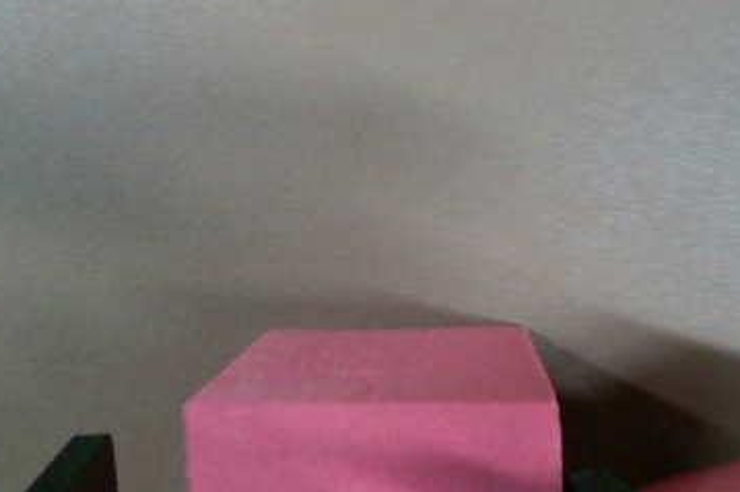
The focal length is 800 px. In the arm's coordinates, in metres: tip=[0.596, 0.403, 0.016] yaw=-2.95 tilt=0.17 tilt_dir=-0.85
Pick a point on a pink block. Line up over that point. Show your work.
Pink block: at (374, 468)
Going straight down, the gripper lands at: (352, 441)
Error right in the picture ≈ 0.009 m
Error up in the picture ≈ 0.009 m (measured in the arm's xy plane; from this camera angle, the point appears below the landing spot)
Picture right, in the arm's axes = (cos(yaw), sin(yaw)) = (cos(-2.95), sin(-2.95)) = (-0.982, -0.190)
Picture up, in the arm's axes = (-sin(yaw), cos(yaw)) = (0.190, -0.982)
Move = error right × picture right + error up × picture up = 0.009 × (-0.982, -0.190) + 0.009 × (0.190, -0.982) = (-0.007, -0.011) m
New position = tip + move = (0.596, 0.403) + (-0.007, -0.011) = (0.589, 0.392) m
Distance to move = √((-0.007)² + (-0.011)²) = 0.013 m
Lined up before moving (within 0.02 m)? 0.013 < 0.02, so yes
